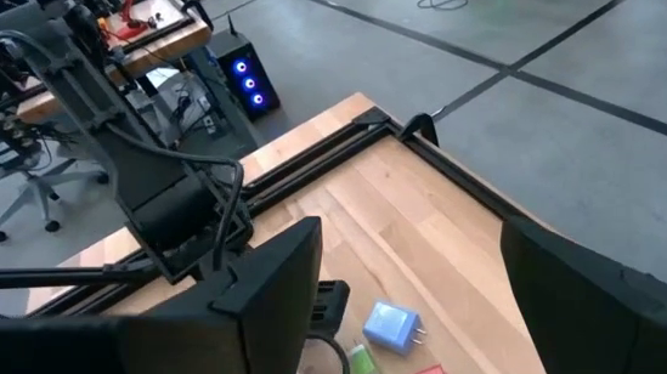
The light-blue plug block at [390, 327]: how far above or below the gripper axis, as the wrist camera sees it?
[A] 28.4 centimetres up [B] 28.4 centimetres down

B

What forward distance along the gripper's pointing direction separates the fingertips from the light-blue plug block at [390, 327]?
[A] 13.5 centimetres [B] 108.4 centimetres [C] 27.1 centimetres [D] 54.1 centimetres

C

